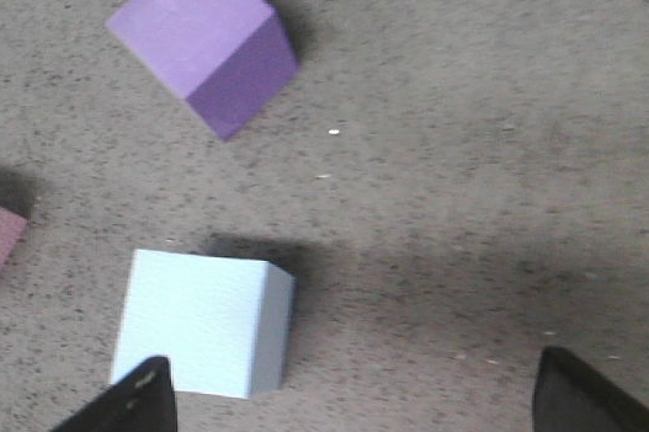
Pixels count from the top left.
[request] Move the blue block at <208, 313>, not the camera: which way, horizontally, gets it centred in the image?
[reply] right
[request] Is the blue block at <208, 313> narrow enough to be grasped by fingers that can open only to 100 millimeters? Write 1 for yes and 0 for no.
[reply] 1
